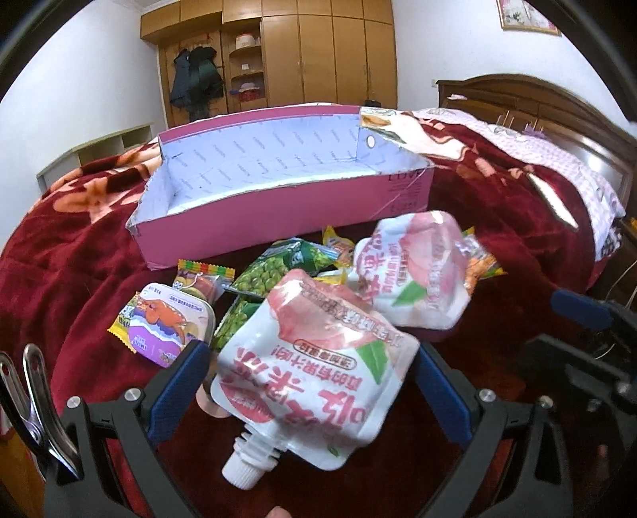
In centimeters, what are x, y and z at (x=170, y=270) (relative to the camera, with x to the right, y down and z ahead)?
(-11.2, -0.2, 17.6)

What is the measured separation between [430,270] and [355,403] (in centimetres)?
7.5

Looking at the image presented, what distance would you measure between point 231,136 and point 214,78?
10.320 feet

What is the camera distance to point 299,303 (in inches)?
4.04

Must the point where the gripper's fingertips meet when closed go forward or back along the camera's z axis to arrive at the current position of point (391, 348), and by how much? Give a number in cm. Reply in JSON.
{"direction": "back", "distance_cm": 3.9}

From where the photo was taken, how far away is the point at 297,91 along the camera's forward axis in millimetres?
2207

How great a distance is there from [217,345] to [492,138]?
1.119 meters

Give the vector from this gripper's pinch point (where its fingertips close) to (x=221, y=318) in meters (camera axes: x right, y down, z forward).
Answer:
(-0.059, -0.003, 0.025)

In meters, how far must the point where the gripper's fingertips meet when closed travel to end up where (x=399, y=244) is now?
0.075

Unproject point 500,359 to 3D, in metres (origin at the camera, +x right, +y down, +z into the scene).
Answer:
(0.120, 0.054, 0.110)

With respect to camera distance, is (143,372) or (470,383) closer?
(470,383)

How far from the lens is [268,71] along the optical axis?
2.001 m

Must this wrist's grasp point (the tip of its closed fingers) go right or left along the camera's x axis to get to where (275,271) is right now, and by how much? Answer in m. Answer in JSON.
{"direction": "left", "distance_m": 0.021}

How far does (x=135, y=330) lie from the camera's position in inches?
4.92

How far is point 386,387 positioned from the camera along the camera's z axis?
8.5cm

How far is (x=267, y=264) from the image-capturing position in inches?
6.19

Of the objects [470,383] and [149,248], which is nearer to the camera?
[470,383]

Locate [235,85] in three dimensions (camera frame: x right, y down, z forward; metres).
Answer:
(-0.927, -2.399, 2.342)

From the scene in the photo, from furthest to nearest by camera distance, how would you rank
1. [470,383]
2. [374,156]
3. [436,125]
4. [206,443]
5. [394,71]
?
[394,71] > [436,125] > [374,156] > [206,443] > [470,383]

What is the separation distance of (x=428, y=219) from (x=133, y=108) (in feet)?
9.610

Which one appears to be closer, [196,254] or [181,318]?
[181,318]

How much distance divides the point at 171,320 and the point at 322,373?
0.095 metres

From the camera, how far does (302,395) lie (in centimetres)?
8.3

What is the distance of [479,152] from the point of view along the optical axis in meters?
0.505

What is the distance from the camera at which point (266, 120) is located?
0.878 feet

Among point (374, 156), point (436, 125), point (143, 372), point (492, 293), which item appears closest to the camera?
point (143, 372)

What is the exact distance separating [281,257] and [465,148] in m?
0.533
